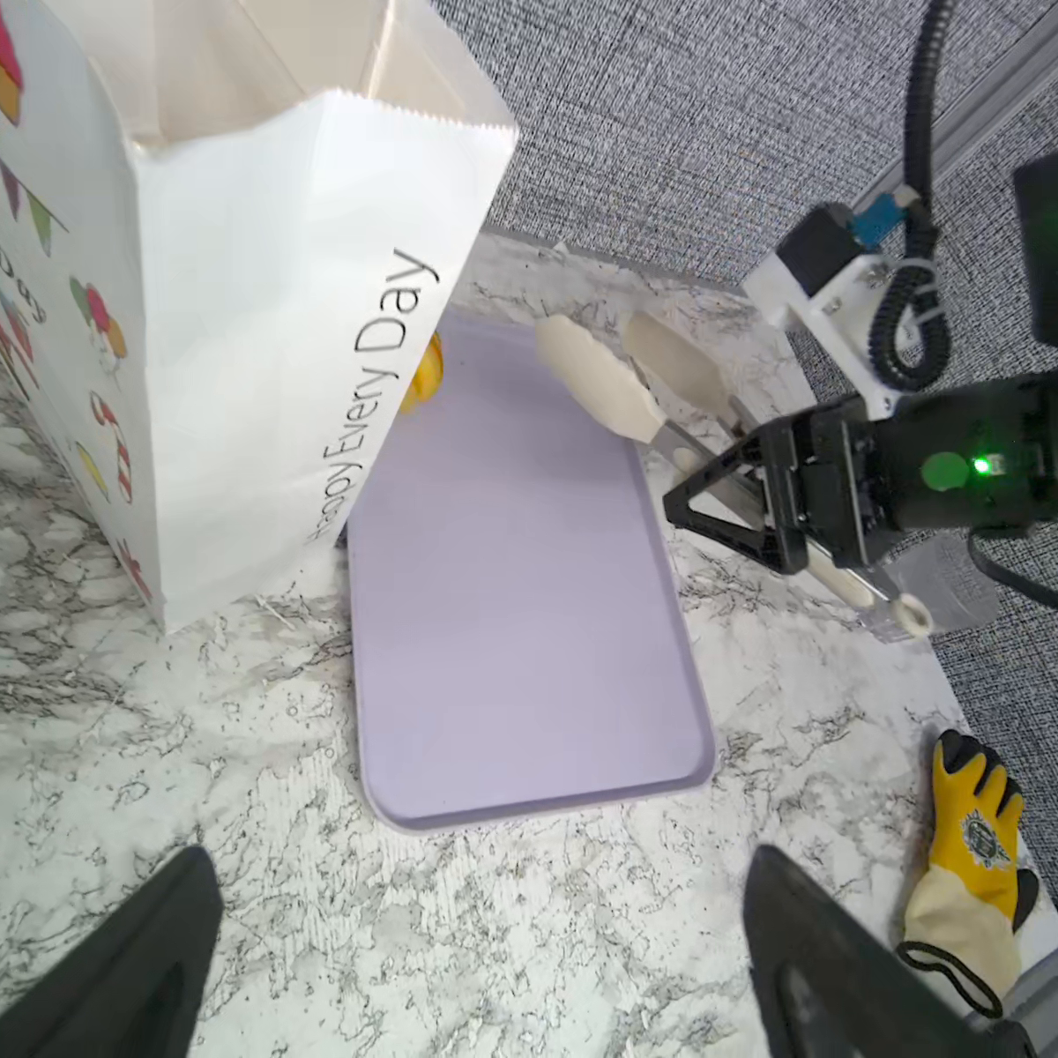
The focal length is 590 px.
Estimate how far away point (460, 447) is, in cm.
46.3
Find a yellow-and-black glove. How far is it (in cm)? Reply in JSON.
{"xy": [971, 901], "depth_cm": 45.7}
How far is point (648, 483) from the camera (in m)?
0.541
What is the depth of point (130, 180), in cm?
11.7
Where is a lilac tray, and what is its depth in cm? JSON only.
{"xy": [530, 692], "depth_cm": 40.3}
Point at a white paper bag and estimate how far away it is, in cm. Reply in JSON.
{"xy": [212, 178], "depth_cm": 12.8}
